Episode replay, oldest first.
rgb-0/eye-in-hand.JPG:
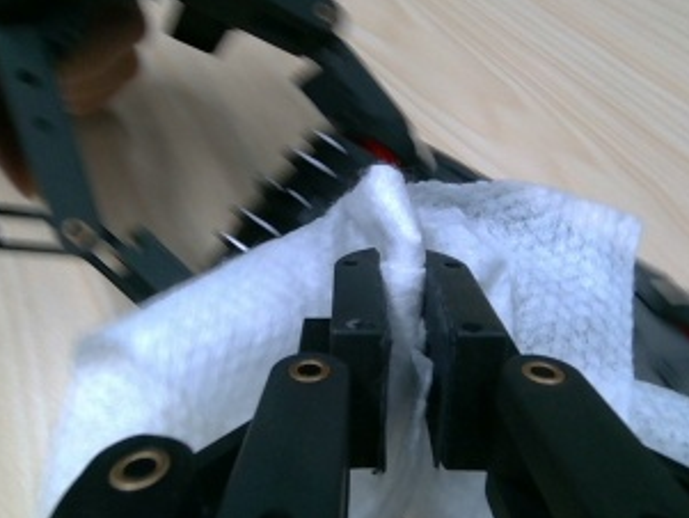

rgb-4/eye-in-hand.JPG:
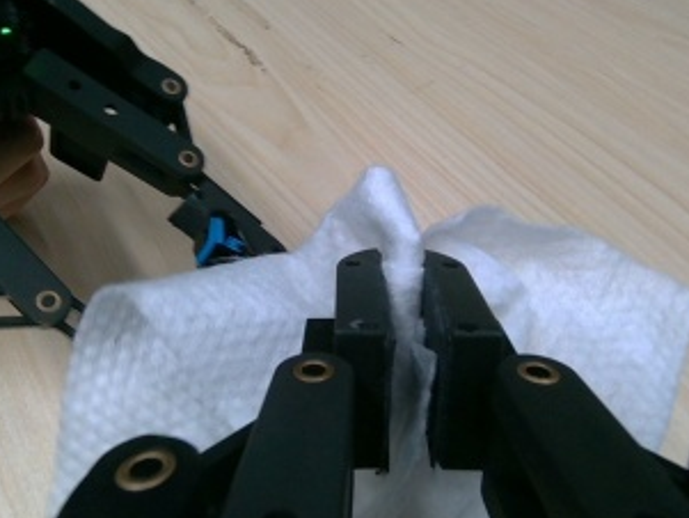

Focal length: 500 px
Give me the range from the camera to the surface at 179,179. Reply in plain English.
The depth is 14.3 centimetres.
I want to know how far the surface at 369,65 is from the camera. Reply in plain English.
The camera is 28.5 centimetres from the surface at 369,65.
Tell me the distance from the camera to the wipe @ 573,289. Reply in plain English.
Maybe 13.6 centimetres.
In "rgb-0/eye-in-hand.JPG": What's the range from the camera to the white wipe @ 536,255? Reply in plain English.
Estimated at 9.6 centimetres.
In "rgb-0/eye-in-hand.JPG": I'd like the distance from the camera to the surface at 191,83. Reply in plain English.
That's 22.1 centimetres.
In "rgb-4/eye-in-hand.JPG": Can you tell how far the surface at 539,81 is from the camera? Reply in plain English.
Approximately 28.0 centimetres.
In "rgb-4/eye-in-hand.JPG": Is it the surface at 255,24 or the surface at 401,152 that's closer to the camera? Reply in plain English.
The surface at 401,152 is nearer the lens.
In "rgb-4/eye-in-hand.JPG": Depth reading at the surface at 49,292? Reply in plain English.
It's roughly 11.8 centimetres from the lens.
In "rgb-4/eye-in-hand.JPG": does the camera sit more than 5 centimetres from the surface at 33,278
Yes.
